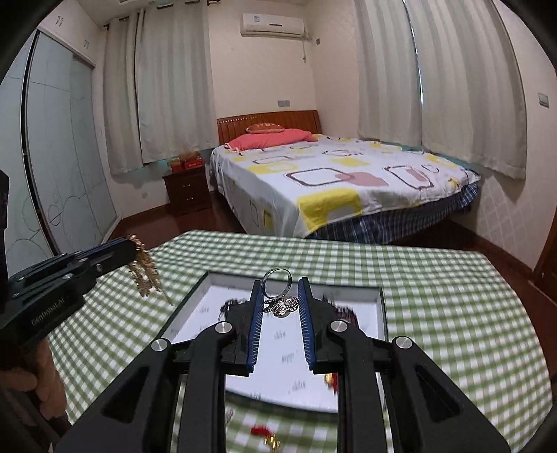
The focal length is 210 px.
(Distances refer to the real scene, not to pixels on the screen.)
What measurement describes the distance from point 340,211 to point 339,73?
2.335 m

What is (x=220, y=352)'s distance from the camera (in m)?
0.067

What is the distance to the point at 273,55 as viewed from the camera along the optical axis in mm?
2083

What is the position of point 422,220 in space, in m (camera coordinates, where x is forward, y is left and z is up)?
(0.851, -0.664, 0.063)

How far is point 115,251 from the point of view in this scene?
4.77 inches

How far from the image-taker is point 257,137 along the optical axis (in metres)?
2.042

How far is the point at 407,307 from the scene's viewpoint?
31.1cm

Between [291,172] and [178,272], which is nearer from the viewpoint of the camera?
[178,272]

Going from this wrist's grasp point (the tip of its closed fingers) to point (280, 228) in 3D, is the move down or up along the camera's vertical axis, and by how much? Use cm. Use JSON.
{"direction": "up", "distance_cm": 5.5}

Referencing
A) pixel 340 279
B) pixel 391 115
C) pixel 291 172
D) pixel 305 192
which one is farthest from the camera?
pixel 391 115

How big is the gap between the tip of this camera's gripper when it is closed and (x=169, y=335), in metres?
0.279

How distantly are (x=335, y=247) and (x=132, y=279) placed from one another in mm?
535

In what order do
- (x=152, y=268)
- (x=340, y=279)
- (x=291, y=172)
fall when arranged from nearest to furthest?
(x=152, y=268) < (x=340, y=279) < (x=291, y=172)

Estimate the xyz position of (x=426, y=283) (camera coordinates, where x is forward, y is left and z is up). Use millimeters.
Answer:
(353, -296, -101)

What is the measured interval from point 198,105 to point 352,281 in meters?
2.437

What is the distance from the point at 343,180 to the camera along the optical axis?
74.3cm

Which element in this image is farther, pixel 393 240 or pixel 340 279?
pixel 393 240

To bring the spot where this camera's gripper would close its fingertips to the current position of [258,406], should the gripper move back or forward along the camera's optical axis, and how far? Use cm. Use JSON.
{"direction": "forward", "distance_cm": 7.4}

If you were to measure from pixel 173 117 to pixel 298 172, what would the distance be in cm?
193.1

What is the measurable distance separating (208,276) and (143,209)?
8.012 feet

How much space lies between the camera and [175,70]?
1.657m

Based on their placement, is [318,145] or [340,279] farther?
[318,145]

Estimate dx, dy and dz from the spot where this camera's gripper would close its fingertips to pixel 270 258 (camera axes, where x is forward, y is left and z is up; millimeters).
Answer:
(389, 28, -24)

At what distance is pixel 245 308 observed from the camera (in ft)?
0.310

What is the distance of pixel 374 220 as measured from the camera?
0.681 meters

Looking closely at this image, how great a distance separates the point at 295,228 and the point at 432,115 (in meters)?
1.544

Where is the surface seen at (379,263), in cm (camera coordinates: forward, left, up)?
(45.4, -22.6, -6.8)
